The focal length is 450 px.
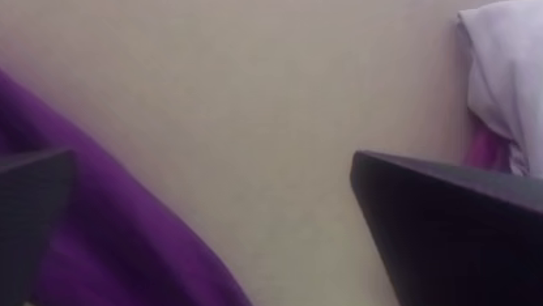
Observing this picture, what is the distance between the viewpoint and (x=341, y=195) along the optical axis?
30.0 centimetres

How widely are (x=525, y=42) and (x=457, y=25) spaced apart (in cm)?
8.1

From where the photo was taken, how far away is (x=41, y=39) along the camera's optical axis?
0.29 meters

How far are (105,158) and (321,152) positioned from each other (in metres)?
0.14

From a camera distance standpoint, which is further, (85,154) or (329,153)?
(329,153)

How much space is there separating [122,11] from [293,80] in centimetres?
13.8

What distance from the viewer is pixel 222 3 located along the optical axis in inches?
12.92

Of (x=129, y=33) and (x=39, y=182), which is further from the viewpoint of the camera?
(x=129, y=33)

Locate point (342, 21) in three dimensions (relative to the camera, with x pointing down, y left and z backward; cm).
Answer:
(-10.2, -5.8, -34.3)

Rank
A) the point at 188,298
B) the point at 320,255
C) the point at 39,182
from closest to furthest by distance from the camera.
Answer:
the point at 39,182 < the point at 188,298 < the point at 320,255

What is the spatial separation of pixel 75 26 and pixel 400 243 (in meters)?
0.29

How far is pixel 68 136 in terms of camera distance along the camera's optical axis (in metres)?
0.24

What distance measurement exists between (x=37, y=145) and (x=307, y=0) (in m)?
0.23

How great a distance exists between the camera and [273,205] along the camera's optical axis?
0.29 metres

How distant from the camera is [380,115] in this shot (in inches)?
12.77

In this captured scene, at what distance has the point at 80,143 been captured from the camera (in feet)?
0.78

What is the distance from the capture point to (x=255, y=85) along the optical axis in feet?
1.02

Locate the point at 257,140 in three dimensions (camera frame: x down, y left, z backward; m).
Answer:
(-0.008, 0.009, -0.301)

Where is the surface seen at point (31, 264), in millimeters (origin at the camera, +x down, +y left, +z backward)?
(27, 50, -85)

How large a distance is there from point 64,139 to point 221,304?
0.408 feet

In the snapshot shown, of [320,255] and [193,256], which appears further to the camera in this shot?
[320,255]

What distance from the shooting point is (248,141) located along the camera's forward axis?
29.9 cm

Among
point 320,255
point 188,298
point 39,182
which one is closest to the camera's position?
point 39,182
